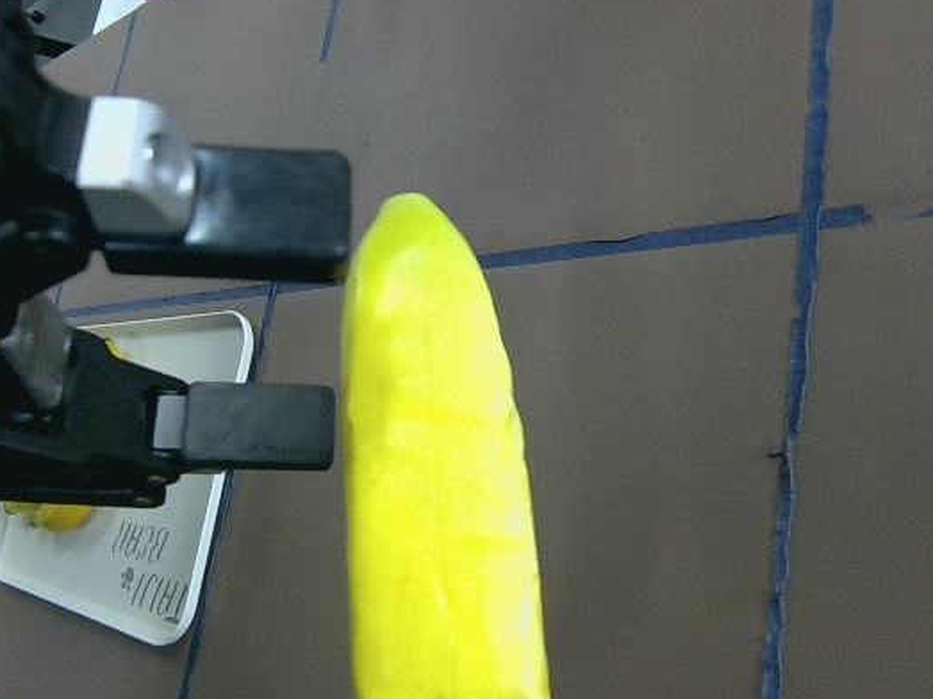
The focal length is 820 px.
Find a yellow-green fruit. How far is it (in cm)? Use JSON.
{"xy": [450, 655], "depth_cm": 12.8}
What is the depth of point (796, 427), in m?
0.365
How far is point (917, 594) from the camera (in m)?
0.318
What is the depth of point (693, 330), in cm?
41.0
